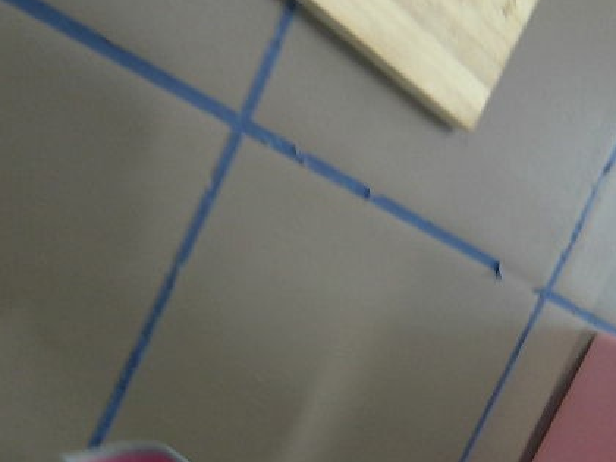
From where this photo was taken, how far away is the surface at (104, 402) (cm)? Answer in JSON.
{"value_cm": 45.0}
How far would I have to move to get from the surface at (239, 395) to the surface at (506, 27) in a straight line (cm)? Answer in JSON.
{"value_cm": 35.0}
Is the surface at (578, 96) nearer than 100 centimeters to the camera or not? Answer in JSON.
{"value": true}
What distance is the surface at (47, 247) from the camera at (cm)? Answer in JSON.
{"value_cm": 40.1}
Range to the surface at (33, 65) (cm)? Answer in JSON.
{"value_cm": 37.0}
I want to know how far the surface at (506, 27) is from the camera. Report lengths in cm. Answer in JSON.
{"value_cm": 54.3}
